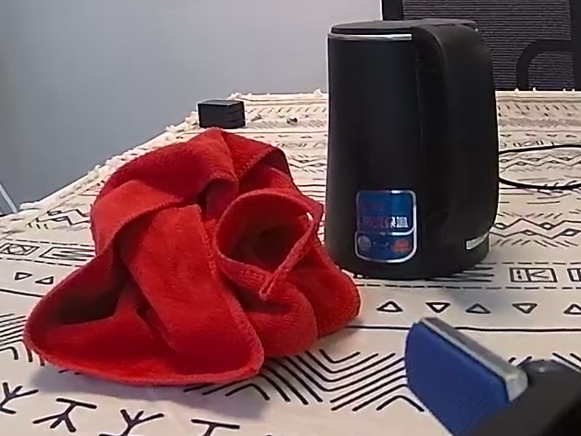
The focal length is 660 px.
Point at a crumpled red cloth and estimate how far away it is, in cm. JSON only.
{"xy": [197, 277], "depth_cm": 35.0}
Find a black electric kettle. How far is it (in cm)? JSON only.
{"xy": [411, 148], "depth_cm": 41.8}
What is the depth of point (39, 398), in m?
0.327
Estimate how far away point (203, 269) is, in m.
0.351
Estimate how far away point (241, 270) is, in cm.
33.7
